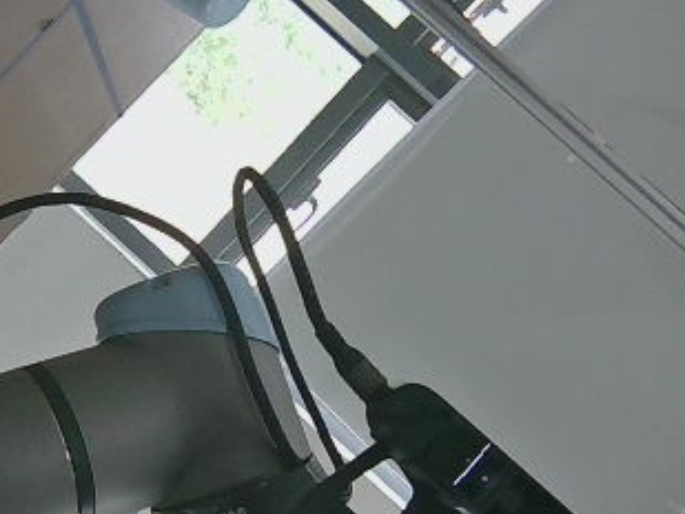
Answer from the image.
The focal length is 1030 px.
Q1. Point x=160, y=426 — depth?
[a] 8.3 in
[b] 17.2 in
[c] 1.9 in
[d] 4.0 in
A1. b

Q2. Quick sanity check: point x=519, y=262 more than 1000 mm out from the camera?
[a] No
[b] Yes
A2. b

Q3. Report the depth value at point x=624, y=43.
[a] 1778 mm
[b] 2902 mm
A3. b

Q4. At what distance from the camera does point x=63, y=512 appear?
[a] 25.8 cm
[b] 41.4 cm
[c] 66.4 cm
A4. b

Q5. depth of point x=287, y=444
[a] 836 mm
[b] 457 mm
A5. b

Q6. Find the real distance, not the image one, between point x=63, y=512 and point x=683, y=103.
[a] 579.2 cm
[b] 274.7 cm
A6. b

